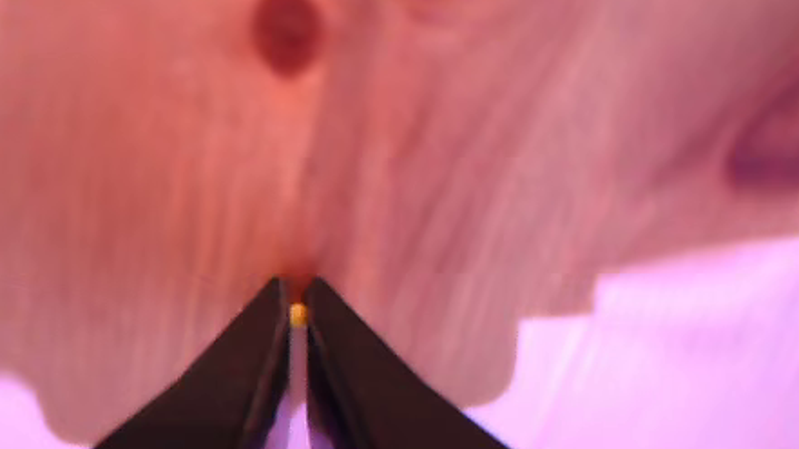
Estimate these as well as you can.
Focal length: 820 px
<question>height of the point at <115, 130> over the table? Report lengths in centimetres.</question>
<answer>0.0</answer>
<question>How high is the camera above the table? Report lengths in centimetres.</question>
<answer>11.5</answer>
